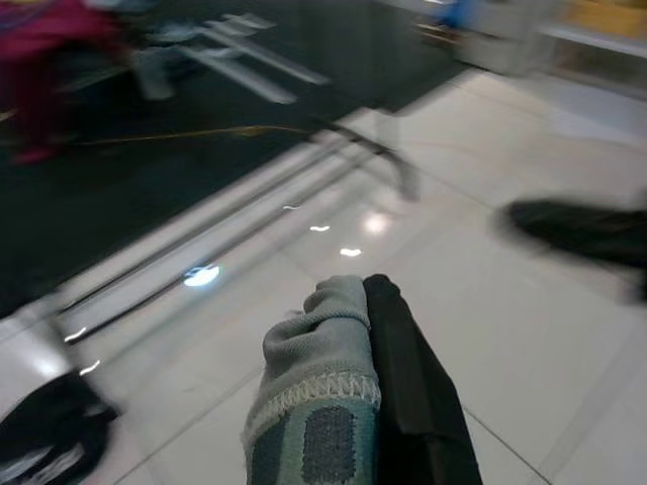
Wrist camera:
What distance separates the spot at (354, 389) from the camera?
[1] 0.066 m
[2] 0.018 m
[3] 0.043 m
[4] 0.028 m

1

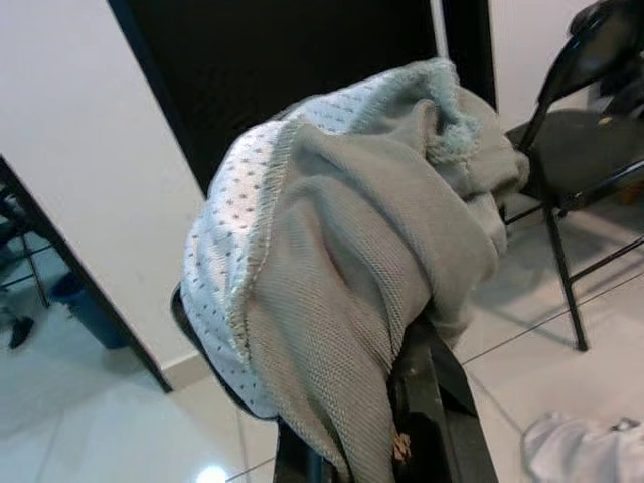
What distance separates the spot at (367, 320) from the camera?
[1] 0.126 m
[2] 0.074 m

2

